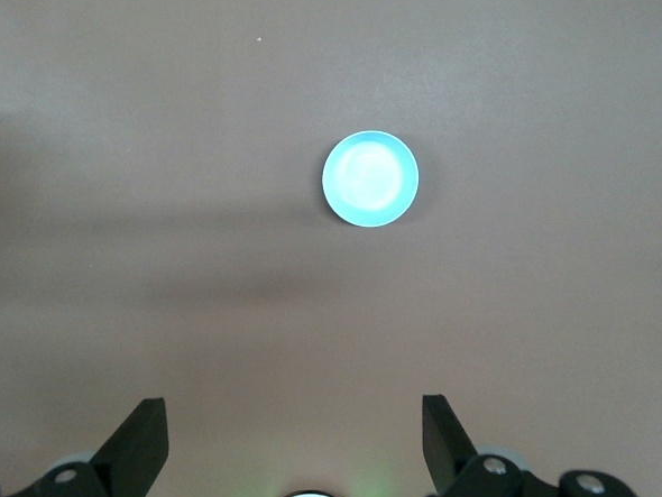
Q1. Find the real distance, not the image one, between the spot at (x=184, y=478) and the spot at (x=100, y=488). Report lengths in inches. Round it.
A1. roughly 29 in

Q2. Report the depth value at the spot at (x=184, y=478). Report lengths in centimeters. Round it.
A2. roughly 72 cm

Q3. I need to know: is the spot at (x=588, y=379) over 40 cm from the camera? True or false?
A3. true

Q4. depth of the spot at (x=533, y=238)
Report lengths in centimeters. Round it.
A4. roughly 60 cm

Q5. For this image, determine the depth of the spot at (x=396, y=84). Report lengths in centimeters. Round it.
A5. roughly 56 cm

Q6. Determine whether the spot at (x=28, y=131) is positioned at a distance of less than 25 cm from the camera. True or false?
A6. false

